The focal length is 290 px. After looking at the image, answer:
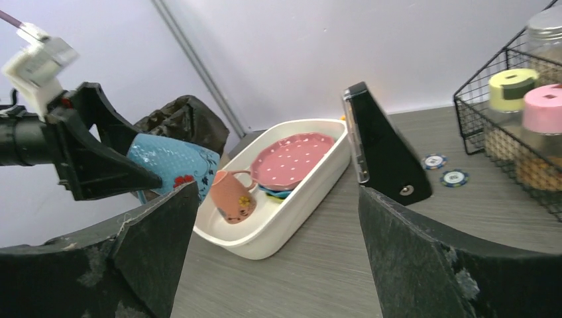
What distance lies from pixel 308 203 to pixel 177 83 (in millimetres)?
662

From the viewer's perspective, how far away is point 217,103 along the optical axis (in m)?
1.045

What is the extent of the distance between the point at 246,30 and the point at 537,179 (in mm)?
733

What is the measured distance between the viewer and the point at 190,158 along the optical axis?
1.146 feet

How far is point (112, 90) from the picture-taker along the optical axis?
2.602 ft

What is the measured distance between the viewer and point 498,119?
35.6 cm

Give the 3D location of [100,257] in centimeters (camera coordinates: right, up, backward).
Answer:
(-4.6, -2.5, -7.2)

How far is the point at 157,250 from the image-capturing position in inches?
4.10

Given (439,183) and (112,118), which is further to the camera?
(439,183)

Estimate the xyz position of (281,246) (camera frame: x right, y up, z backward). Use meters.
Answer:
(-0.002, -0.151, -0.498)

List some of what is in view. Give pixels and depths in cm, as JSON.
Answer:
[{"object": "pink mug", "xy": [232, 195], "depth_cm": 60.5}]

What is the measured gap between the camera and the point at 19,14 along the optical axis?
0.654 m

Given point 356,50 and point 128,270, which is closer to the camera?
point 128,270

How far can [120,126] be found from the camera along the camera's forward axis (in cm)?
36.5

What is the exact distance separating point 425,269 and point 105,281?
0.087m

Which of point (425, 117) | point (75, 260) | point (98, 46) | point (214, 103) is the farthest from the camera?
point (214, 103)

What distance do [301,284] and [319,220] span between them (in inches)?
4.90

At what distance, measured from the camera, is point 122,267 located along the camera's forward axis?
82 millimetres
